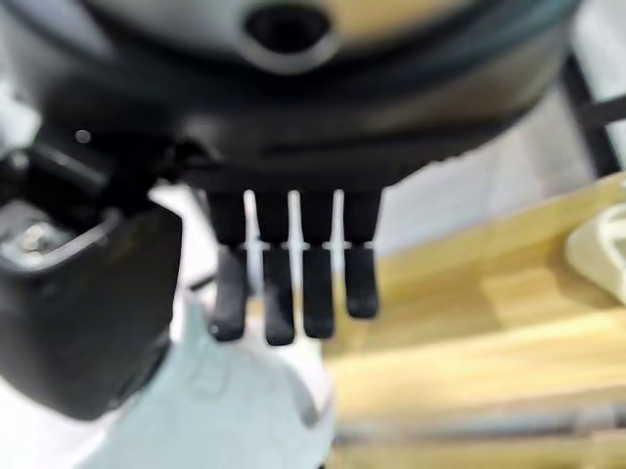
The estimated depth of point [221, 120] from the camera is 4.9 centimeters.
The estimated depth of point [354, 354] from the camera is 39.8 centimeters.
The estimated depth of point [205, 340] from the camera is 11.9 centimeters.
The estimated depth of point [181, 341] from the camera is 11.3 centimeters.
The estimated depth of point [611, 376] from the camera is 21.2 centimeters.
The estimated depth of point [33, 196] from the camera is 6.3 centimeters.
